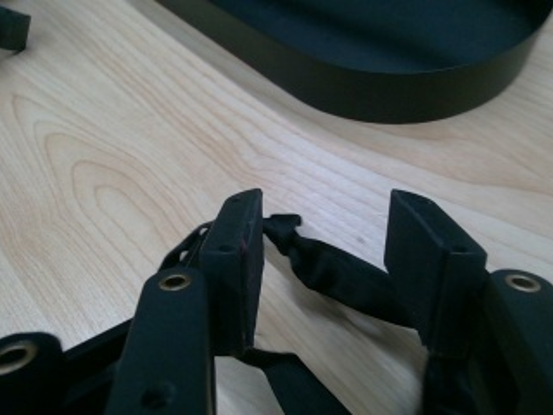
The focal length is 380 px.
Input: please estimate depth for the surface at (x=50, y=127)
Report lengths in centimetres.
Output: 20.4
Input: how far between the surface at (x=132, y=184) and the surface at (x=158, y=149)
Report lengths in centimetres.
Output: 2.2
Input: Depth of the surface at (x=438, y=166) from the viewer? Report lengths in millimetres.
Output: 160
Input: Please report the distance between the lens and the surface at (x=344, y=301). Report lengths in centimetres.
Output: 13.1
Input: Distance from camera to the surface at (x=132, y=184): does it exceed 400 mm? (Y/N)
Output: N.
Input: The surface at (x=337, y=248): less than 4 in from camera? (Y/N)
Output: N.
